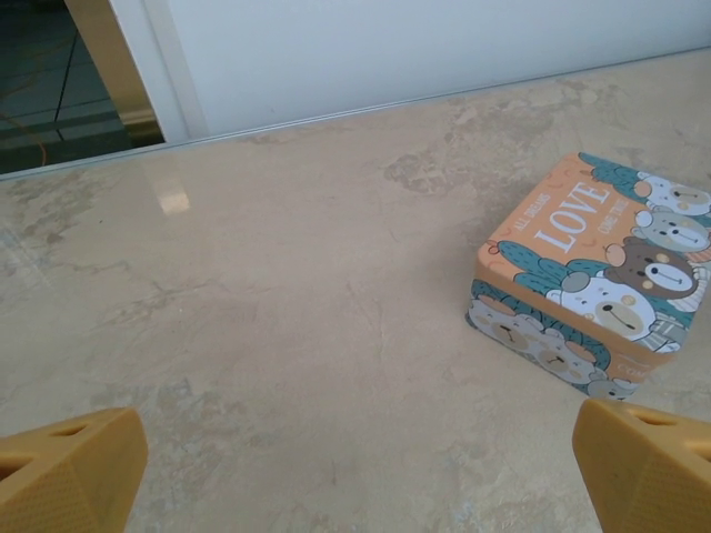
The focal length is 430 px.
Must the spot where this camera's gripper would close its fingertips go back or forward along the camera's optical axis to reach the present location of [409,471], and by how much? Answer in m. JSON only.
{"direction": "forward", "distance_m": 0.180}

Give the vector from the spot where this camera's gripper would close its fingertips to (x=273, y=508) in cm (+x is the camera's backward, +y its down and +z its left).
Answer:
(-17.0, 11.5, 4.8)

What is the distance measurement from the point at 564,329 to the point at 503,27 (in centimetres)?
56.5

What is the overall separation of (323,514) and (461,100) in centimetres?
54.1

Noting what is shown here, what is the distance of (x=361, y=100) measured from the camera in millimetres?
684

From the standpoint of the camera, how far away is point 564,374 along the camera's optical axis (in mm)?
305

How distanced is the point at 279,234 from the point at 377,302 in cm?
13.0

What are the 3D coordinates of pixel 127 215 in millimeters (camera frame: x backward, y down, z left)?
(-468, -52, 243)

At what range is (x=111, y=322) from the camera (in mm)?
368

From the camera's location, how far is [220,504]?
26.6 cm

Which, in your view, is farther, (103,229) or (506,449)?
(103,229)

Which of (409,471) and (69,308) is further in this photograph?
(69,308)

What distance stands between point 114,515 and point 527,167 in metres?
0.50

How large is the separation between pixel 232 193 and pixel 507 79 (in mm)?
516

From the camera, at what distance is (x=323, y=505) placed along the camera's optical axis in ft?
0.86

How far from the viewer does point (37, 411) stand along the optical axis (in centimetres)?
31.5

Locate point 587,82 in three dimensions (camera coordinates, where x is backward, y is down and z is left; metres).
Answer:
(-0.620, -0.262, -0.342)

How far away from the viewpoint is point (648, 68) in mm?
643

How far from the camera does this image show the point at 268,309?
1.213ft

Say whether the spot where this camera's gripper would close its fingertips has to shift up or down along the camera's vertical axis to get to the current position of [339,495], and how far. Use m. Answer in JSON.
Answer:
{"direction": "down", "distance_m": 0.109}

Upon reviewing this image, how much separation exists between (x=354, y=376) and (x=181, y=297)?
0.17m

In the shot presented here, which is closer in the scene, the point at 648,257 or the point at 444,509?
the point at 444,509

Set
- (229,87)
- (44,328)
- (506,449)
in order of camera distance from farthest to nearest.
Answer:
(229,87), (44,328), (506,449)

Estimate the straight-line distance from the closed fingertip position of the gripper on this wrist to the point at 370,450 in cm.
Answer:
21.0

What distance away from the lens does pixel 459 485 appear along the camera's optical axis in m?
0.27

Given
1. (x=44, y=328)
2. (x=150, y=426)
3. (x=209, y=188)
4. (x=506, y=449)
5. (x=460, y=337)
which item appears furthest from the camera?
(x=209, y=188)

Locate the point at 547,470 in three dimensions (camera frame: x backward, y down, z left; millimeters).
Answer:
(-270, 130, -123)
